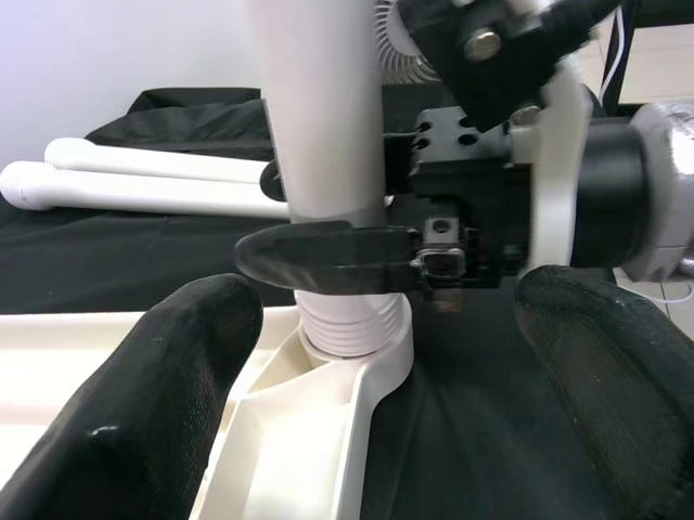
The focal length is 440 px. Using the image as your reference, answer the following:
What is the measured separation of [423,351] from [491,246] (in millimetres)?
95

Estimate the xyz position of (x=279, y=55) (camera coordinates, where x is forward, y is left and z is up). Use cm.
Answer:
(12.5, 1.9, 5.8)

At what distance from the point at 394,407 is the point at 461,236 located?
101 millimetres

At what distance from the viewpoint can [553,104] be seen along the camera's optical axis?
10.6 cm

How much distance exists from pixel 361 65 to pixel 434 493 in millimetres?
153

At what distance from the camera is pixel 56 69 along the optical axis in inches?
18.92

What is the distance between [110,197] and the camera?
0.34m

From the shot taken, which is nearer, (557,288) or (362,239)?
(557,288)

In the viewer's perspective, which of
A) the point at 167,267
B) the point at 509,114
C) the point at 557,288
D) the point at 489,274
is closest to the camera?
the point at 557,288

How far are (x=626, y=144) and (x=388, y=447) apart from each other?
14.2 centimetres

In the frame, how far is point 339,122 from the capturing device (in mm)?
135

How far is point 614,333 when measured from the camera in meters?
0.07

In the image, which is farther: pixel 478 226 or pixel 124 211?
pixel 124 211

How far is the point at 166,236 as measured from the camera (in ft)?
1.04

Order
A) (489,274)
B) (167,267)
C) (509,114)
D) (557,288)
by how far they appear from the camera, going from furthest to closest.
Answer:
(167,267), (489,274), (509,114), (557,288)

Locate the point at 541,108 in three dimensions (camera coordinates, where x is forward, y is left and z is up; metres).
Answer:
(0.107, -0.048, 0.037)

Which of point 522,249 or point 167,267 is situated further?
point 167,267

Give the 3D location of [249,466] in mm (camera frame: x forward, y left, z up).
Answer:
(183, 40, -87)

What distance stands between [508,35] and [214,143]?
0.38 m

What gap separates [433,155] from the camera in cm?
13.0

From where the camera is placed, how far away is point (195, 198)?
12.86 inches

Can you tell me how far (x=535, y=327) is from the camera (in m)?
0.09

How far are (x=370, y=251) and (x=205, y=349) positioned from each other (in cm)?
6.7
